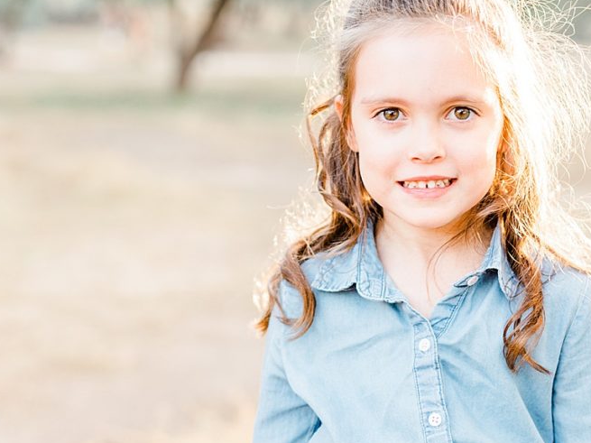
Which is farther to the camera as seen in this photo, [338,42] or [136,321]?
[136,321]

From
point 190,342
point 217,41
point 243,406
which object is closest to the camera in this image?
point 243,406

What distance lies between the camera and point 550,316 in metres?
1.21

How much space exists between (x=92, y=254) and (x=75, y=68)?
10.5m

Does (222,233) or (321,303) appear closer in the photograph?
(321,303)

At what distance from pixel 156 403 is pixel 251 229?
105 inches

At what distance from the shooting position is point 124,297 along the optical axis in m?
4.97

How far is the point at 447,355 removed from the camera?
4.05ft

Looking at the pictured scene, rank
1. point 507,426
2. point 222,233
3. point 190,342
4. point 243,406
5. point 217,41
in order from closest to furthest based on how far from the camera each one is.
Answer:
point 507,426 → point 243,406 → point 190,342 → point 222,233 → point 217,41

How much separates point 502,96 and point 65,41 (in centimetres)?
1759

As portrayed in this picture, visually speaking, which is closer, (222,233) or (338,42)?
(338,42)

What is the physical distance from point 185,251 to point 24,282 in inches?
41.0

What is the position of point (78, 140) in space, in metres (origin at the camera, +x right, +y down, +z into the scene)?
(-2.01, -0.75, 8.74)

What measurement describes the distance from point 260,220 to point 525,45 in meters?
5.20

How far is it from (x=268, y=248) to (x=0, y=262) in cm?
160

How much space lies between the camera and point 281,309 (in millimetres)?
1332

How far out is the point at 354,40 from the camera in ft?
4.16

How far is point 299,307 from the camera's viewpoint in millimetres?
1323

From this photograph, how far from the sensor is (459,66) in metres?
1.19

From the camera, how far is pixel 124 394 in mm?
3777

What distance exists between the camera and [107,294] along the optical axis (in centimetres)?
503

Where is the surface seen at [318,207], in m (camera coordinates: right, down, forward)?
(0.04, -0.02, 1.51)

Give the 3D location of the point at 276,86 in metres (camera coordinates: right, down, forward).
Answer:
(-0.26, -1.86, 12.98)
